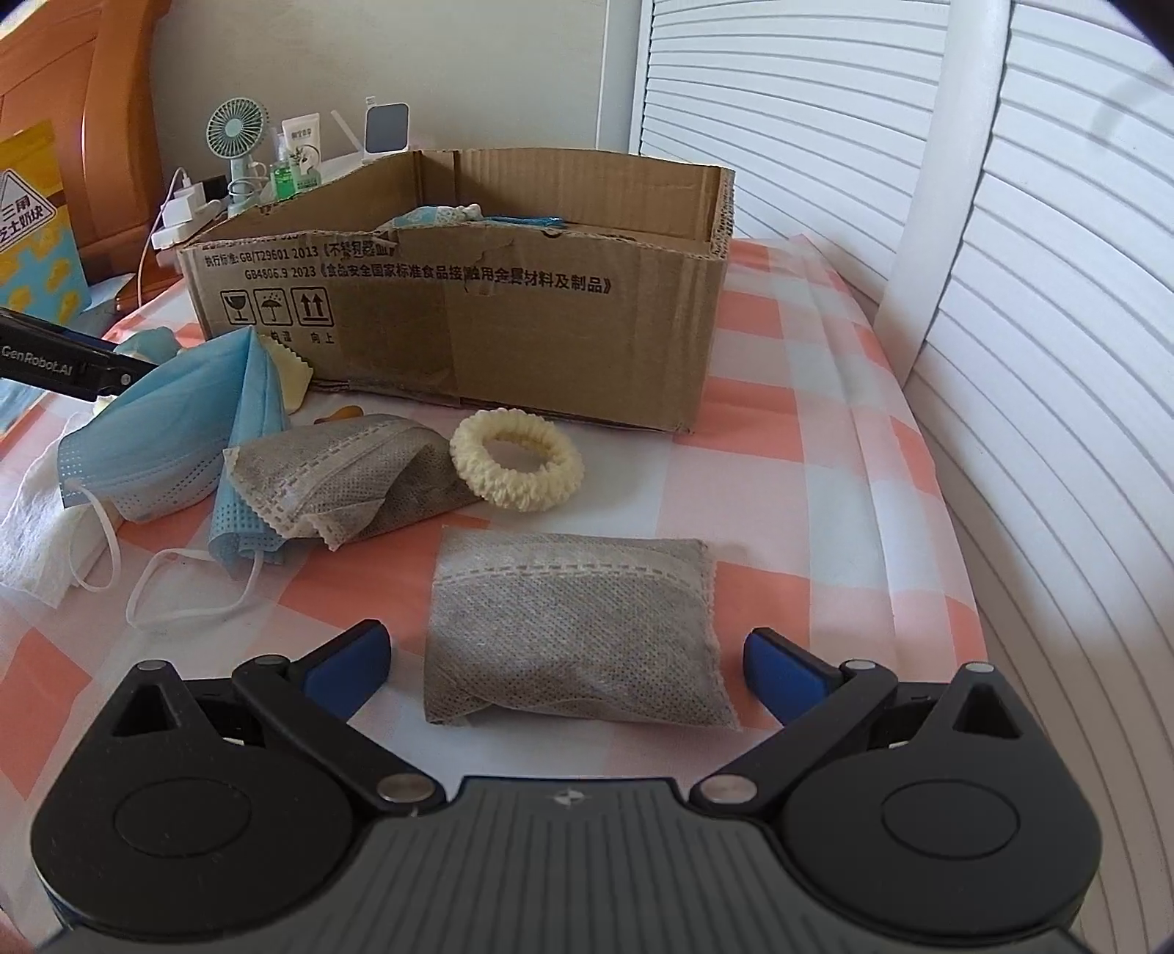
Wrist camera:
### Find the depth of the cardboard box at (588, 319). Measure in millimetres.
184mm

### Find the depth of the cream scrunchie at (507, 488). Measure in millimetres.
174mm

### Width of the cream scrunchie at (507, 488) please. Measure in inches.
1.8in

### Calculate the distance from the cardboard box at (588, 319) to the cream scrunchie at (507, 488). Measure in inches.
2.6in

